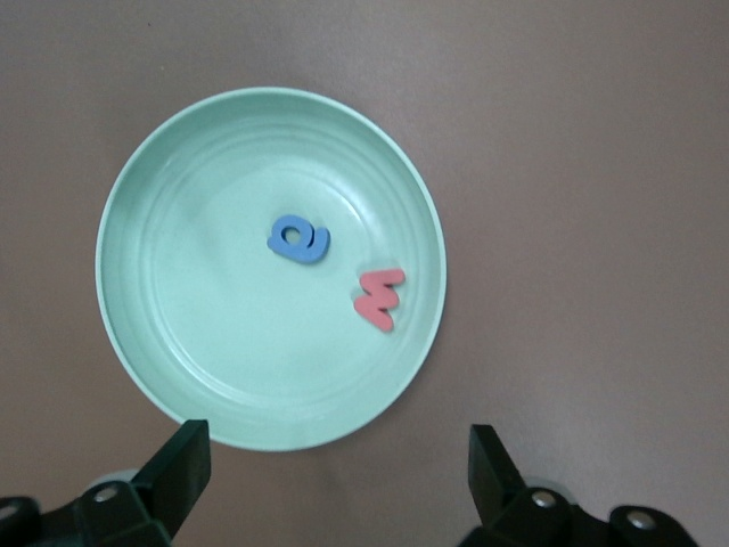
Q1. Relative to the gripper, is the green plate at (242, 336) on the left?
A1. yes

Q2. Find how much the green plate is above or below the end effector axis, per the wrist camera.
A2. 0.018 m up

Q3. The green plate: how far in front of the fingers, along the direction the hand points?
A3. 0.105 m

